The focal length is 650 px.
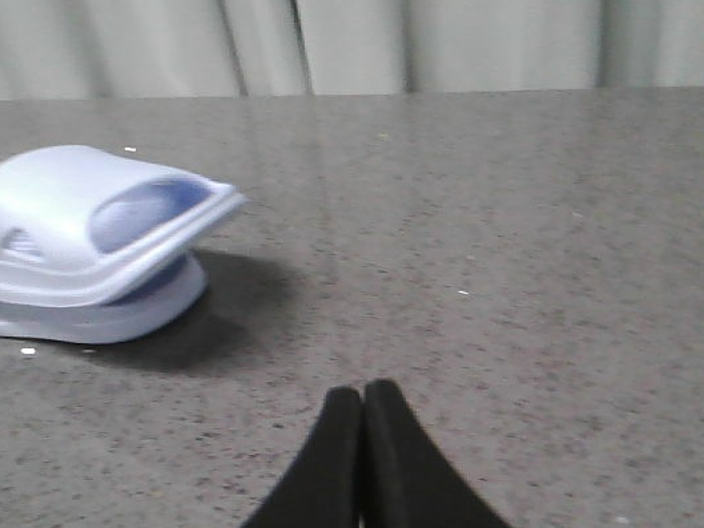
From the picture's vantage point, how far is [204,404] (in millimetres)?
313

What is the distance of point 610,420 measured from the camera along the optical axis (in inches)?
10.63

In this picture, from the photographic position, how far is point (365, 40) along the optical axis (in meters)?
0.58

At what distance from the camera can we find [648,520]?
233 millimetres

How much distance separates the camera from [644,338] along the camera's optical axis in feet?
1.00

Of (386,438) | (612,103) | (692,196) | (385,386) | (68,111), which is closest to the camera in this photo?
(386,438)

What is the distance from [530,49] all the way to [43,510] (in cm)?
48.2

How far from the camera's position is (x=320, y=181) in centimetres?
48.4

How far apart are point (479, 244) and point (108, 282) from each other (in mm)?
210

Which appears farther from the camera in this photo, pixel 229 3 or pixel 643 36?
pixel 229 3

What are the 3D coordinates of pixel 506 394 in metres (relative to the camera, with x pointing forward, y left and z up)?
(0.290, -0.069, -0.058)

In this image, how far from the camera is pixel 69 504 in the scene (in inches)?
10.93

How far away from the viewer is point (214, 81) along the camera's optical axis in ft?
2.17

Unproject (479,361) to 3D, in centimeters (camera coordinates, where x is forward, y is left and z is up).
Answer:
(30.9, -6.1, -4.6)

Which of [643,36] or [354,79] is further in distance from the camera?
[354,79]

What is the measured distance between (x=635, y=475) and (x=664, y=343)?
0.253 ft

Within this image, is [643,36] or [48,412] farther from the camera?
[643,36]

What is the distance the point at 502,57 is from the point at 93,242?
40.8 cm

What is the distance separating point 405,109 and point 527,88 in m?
0.11

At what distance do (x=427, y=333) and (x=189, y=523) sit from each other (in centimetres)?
14.1

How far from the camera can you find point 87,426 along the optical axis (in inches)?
12.34

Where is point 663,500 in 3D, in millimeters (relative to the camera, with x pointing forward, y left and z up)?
(238, -113, -86)

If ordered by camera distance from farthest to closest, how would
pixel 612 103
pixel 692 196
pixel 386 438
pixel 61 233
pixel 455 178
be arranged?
pixel 612 103, pixel 455 178, pixel 692 196, pixel 61 233, pixel 386 438
